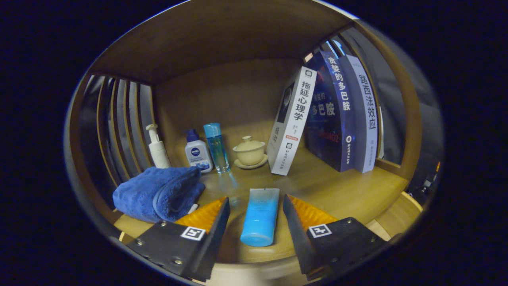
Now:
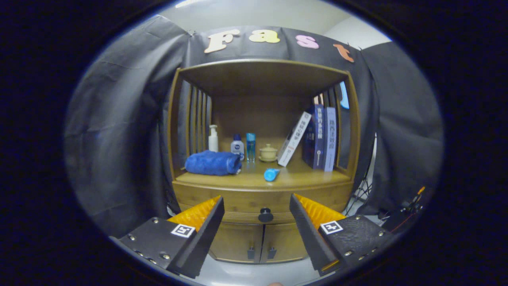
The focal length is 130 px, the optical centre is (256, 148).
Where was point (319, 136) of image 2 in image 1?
[345, 107]
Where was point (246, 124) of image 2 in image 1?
[208, 111]
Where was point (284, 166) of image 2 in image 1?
[284, 175]
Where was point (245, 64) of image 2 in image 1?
out of view
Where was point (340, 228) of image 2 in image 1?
on the gripper
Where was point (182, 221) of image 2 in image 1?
on the gripper
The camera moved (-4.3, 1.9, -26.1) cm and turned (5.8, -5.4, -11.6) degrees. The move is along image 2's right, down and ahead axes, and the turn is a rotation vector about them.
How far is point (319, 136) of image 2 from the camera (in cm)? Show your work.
Match in image 1: (345, 107)
Lens distortion: too large to triangulate
Depth by eye ≈ 42.7 cm
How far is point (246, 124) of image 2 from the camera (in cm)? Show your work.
Match in image 1: (208, 111)
Lens distortion: too large to triangulate
Depth by eye ≈ 64.4 cm
